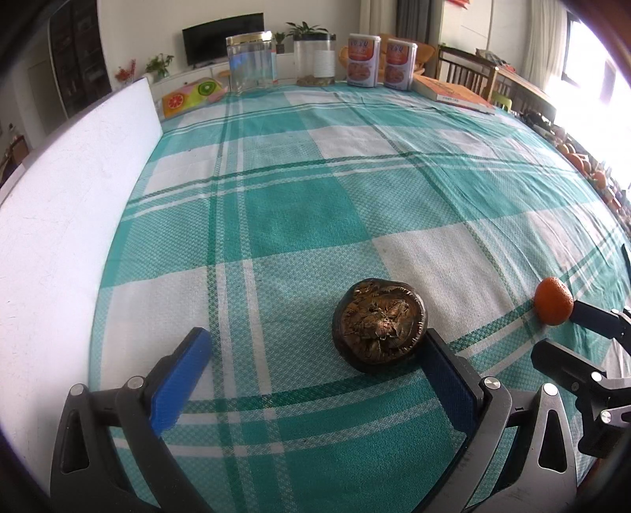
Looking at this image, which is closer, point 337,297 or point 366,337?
point 366,337

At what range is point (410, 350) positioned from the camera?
3.57 inches

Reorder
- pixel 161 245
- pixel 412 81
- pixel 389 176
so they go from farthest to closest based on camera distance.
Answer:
pixel 412 81 > pixel 389 176 > pixel 161 245

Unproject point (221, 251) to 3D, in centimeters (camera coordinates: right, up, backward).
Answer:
(-5.6, 0.6, -14.4)

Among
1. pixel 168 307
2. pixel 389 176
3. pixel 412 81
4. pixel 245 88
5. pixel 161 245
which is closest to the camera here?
pixel 168 307

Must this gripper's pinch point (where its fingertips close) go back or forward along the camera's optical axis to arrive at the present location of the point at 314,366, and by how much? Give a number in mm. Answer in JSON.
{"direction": "back", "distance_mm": 26}

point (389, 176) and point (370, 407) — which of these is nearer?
point (370, 407)

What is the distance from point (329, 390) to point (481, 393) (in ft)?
0.21

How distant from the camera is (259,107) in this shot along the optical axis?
0.31m

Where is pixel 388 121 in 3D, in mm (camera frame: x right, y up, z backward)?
(101, 187, -276)

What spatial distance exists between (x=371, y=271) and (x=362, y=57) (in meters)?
0.46

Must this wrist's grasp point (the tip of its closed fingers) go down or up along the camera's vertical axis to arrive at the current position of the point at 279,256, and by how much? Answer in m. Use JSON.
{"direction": "up", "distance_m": 0.037}

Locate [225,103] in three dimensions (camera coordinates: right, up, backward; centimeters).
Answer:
(-15.0, 27.2, -33.8)

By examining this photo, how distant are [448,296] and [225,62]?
2.84 meters

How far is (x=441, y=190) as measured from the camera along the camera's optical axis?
18.2 cm

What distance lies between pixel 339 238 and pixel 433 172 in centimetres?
12.8

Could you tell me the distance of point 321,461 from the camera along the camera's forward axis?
7.8cm

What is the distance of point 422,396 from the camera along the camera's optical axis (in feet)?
0.30

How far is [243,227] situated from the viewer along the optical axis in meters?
0.16

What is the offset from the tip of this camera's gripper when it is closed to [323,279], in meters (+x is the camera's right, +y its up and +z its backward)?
(0.006, 0.025, -0.002)

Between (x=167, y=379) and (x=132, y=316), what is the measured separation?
0.07m

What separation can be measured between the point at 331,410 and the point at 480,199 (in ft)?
0.69

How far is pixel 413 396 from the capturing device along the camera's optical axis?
0.09m

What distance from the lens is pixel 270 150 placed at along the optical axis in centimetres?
22.0

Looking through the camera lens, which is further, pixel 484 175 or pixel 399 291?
pixel 484 175

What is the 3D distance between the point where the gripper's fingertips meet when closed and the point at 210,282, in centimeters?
6.3

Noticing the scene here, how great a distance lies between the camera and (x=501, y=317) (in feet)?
0.37
